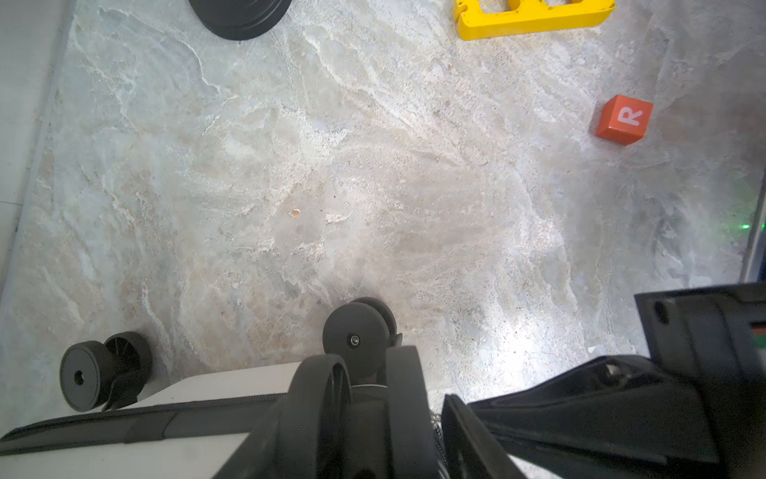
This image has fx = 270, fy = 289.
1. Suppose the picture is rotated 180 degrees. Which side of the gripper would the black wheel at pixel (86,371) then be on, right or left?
Right
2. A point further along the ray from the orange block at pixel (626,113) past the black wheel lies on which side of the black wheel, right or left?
Left
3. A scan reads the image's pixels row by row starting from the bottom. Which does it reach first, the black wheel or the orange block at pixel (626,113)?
The black wheel
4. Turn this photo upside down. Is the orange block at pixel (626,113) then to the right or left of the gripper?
Left
